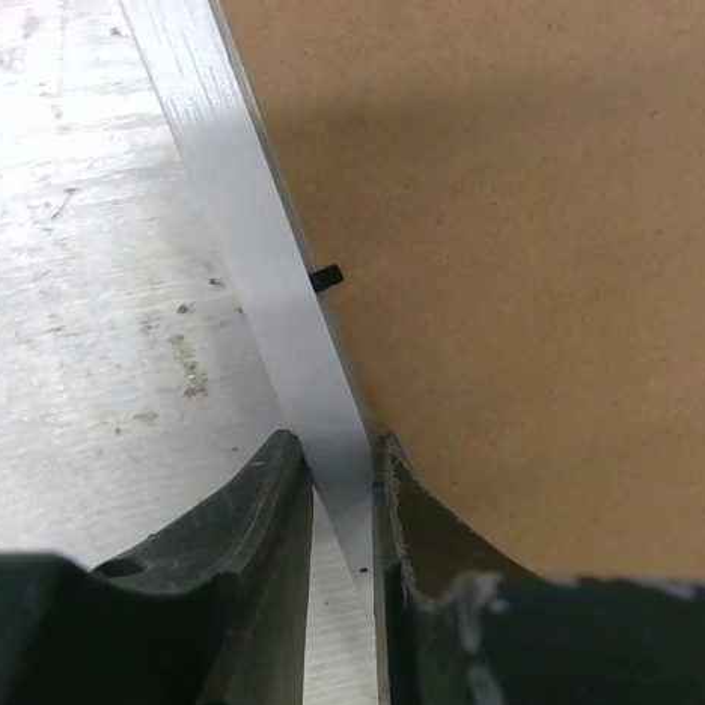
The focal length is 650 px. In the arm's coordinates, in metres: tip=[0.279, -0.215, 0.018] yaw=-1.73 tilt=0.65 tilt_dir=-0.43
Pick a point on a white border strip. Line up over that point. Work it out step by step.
White border strip: pixel (309, 369)
Spot straight below the gripper: (338, 443)
Error right in the picture ≈ -0.006 m
Error up in the picture ≈ 0.018 m
Picture right, in the arm's axes = (cos(yaw), sin(yaw)) = (cos(-1.73), sin(-1.73)) = (-0.159, -0.987)
Picture up, in the arm's axes = (-sin(yaw), cos(yaw)) = (0.987, -0.159)
Move = error right × picture right + error up × picture up = -0.006 × (-0.159, -0.987) + 0.018 × (0.987, -0.159) = (0.019, 0.003) m
Target = tip + move = (0.279, -0.215) + (0.019, 0.003) = (0.298, -0.212) m
Distance to move = √(0.019² + 0.003²) = 0.019 m
Lined up to begin with (within 0.02 m)? 0.019 < 0.02, so yes
